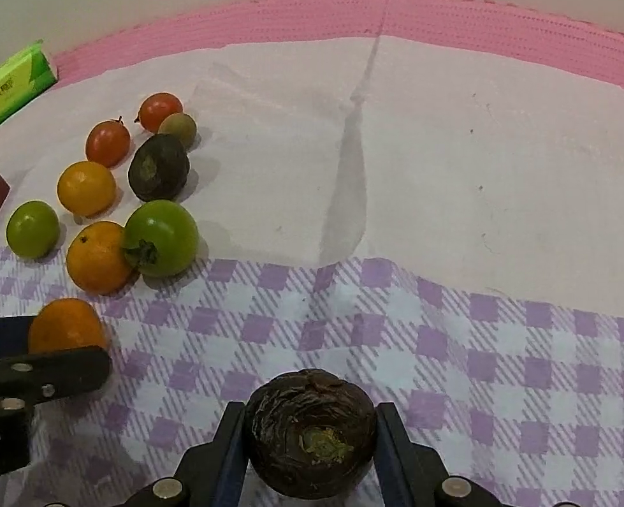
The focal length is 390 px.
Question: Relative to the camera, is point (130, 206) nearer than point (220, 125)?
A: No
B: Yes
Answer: B: Yes

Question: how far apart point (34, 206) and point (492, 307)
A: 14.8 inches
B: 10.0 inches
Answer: B: 10.0 inches

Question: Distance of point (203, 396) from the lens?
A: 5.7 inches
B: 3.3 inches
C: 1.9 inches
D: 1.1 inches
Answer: A: 5.7 inches

